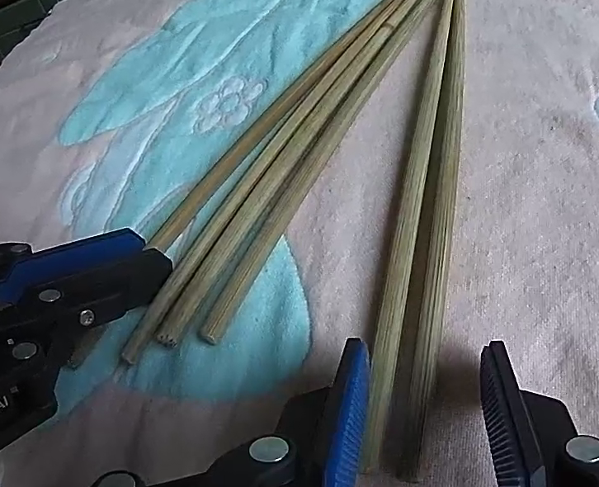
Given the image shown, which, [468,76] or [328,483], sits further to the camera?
[468,76]

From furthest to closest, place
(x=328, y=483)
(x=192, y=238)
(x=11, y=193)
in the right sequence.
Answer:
(x=11, y=193) → (x=192, y=238) → (x=328, y=483)

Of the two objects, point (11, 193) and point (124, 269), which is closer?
point (124, 269)

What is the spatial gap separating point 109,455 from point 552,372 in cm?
13.7

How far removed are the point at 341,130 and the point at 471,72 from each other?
0.06 m

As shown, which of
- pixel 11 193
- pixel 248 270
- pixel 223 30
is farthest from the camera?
pixel 223 30

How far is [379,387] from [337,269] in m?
0.04

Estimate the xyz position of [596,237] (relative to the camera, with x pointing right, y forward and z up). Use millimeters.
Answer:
(88, 133, 1)

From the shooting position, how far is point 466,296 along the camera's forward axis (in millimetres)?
139

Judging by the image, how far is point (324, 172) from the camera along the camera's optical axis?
0.18 m

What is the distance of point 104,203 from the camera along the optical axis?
8.78 inches

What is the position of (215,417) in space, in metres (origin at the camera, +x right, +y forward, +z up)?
(-0.027, 0.144, -0.051)

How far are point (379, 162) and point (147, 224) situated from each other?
0.320 ft

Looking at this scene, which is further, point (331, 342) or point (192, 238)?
point (192, 238)

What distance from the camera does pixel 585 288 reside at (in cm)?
12.6

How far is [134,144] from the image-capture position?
24.1 cm

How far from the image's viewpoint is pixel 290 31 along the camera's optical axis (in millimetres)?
256

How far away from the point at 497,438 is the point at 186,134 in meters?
0.19

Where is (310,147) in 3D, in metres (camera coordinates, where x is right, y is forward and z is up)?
(0.004, 0.195, 0.037)

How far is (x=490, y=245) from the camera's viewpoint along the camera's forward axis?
0.476 feet

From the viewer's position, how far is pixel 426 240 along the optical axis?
152 millimetres

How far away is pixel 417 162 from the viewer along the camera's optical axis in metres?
0.17

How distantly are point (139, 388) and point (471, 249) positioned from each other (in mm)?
116
